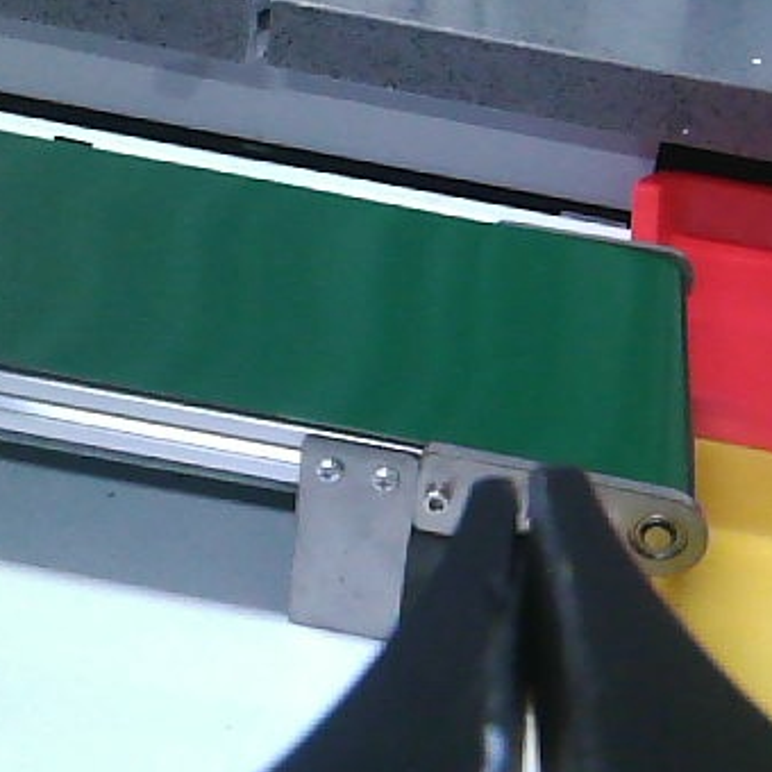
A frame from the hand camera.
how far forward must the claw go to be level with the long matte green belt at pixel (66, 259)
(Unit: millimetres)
About 248mm
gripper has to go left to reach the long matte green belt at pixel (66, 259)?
Yes
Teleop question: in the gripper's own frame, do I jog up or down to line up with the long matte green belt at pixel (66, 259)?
Down
